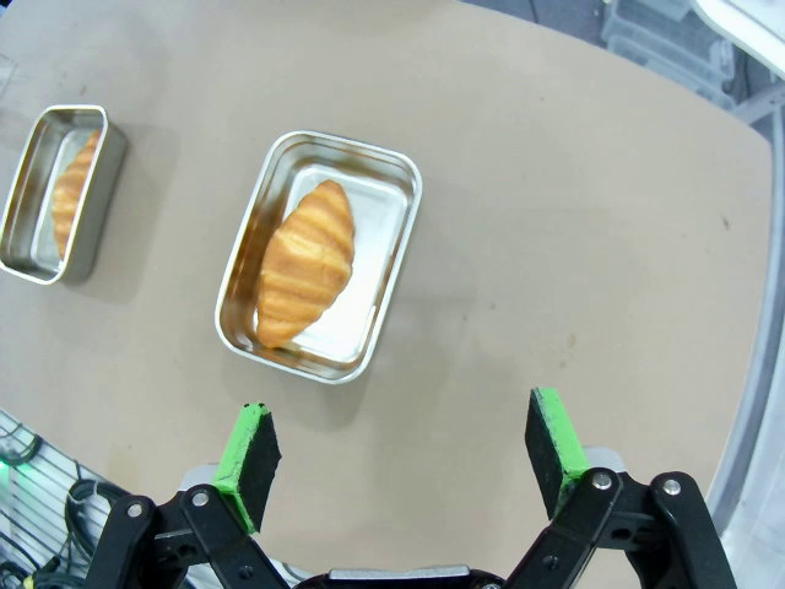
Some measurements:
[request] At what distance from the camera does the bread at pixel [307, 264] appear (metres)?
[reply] 0.337 metres
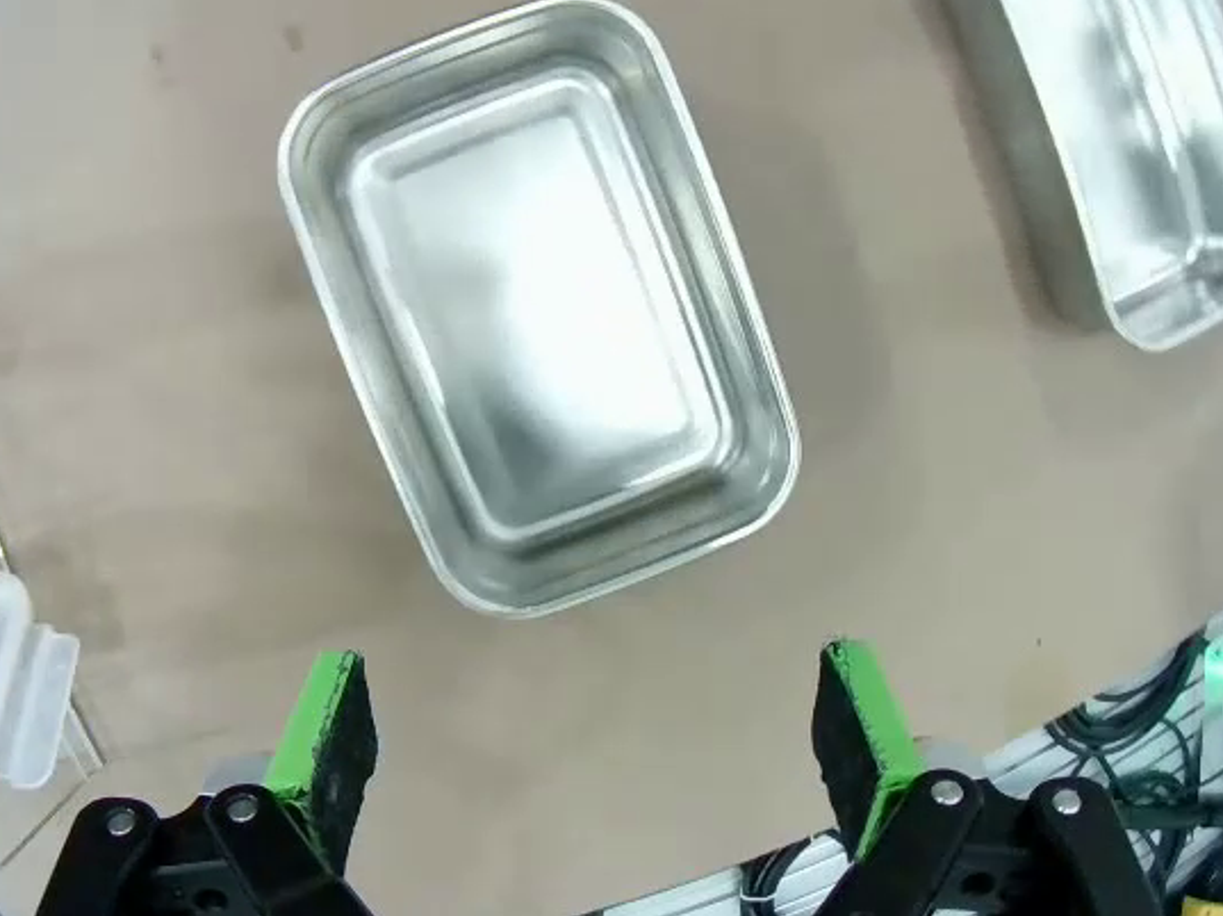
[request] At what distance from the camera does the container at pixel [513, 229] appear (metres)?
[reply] 0.300 metres
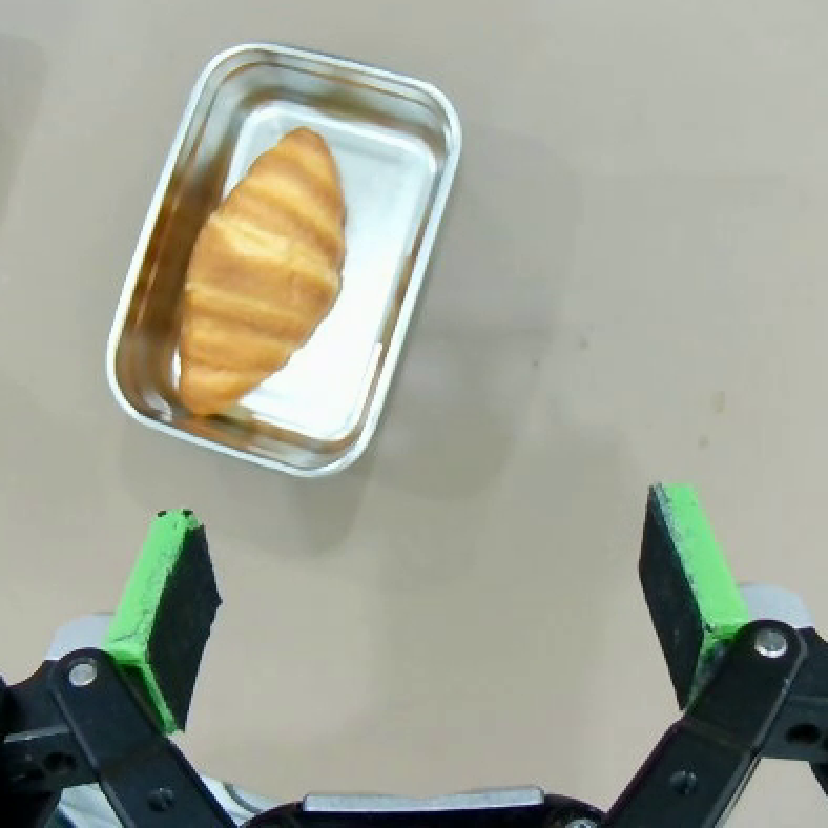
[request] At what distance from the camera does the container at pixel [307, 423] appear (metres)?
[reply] 0.380 metres
